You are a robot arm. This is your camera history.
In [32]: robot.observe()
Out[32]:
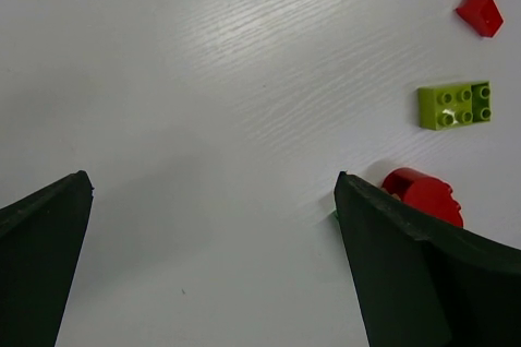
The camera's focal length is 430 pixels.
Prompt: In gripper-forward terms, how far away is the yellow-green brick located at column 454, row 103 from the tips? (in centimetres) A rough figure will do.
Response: The approach depth from the fingertips to the yellow-green brick located at column 454, row 103 is about 13 cm.

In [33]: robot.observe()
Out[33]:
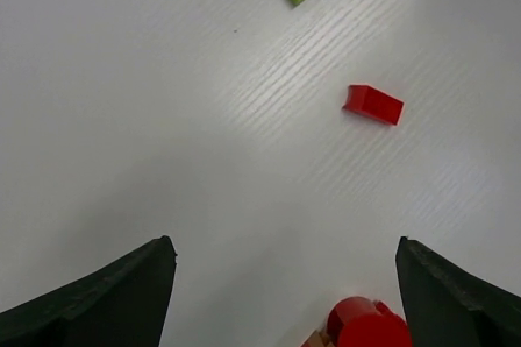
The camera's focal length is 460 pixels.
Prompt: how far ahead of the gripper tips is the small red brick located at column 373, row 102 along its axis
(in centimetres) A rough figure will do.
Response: Measured along the approach axis, the fingertips are short of the small red brick located at column 373, row 102 by 14 cm.

